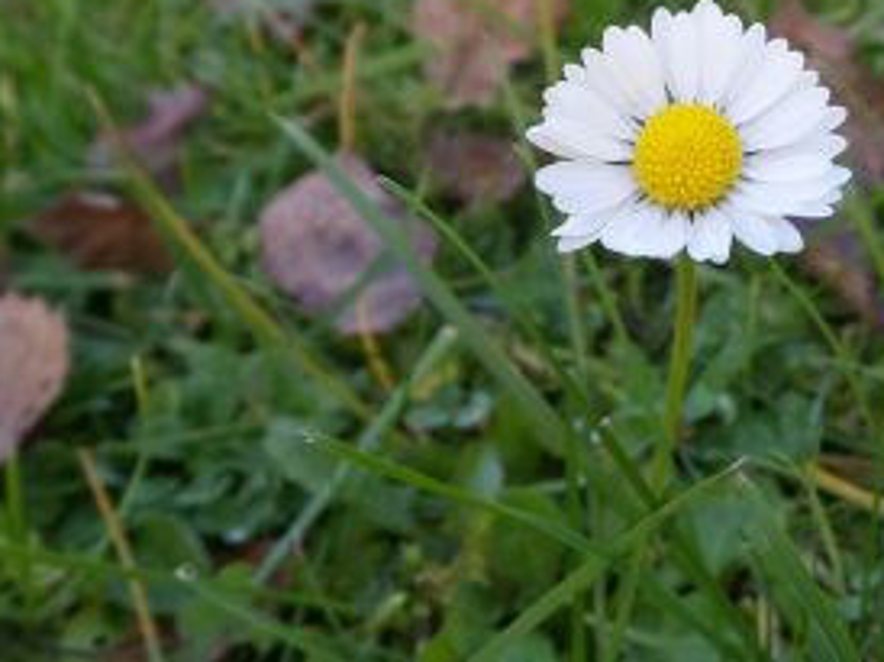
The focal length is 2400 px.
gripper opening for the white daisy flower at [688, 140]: 0.9 inches
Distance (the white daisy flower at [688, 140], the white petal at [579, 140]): 0.3 inches
